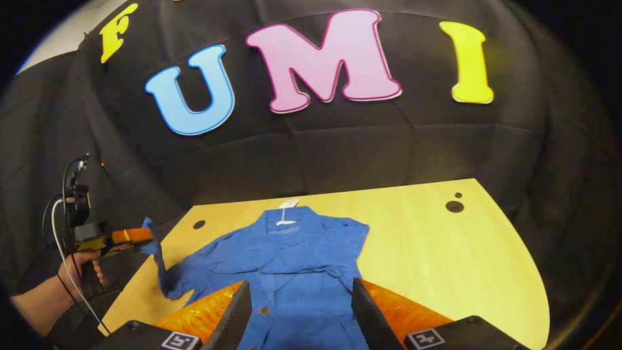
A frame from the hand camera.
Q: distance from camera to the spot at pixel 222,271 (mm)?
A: 472
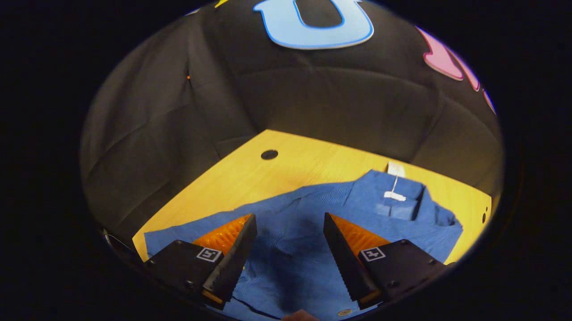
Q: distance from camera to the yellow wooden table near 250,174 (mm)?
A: 404
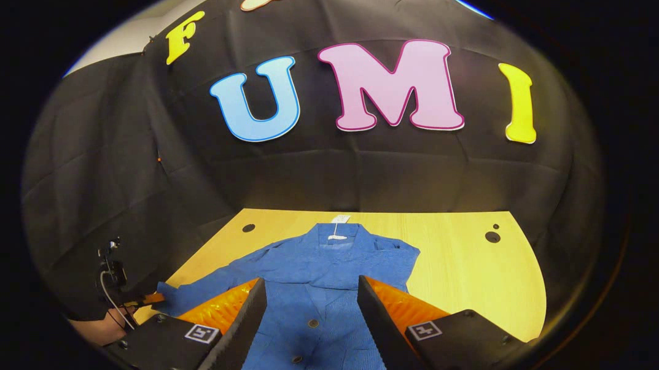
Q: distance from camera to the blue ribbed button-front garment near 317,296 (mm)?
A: 375
